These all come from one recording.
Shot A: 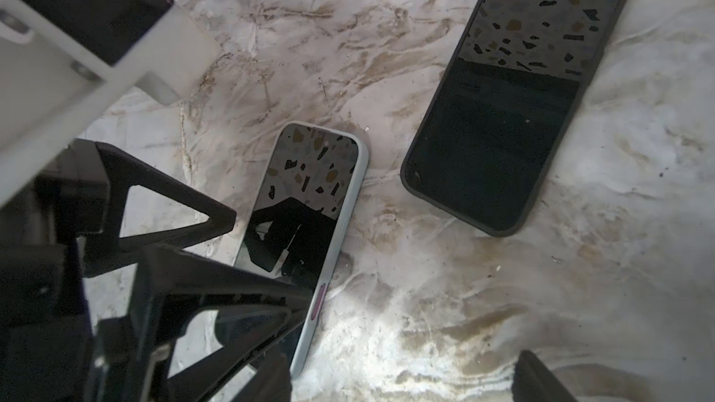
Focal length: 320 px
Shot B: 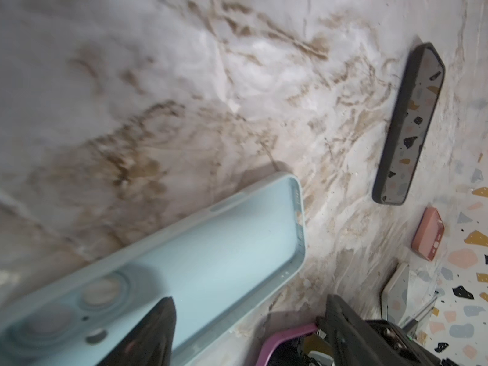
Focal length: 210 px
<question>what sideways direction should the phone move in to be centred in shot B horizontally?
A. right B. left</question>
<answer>B.</answer>
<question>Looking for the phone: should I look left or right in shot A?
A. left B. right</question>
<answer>B.</answer>
